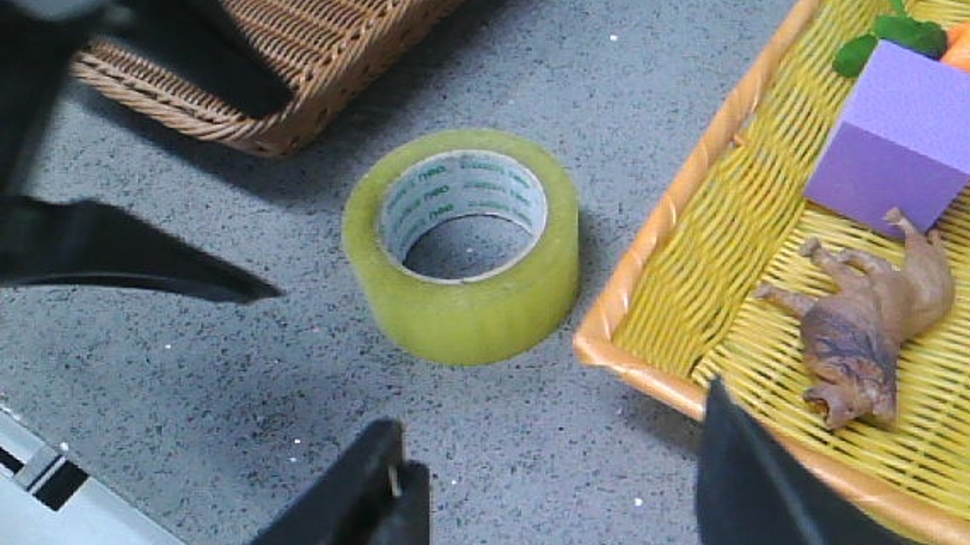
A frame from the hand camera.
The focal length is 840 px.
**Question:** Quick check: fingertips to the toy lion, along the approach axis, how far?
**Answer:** roughly 21.6 centimetres

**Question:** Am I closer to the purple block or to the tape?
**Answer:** the tape

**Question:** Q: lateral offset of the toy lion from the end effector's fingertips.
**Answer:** 13.1 centimetres right

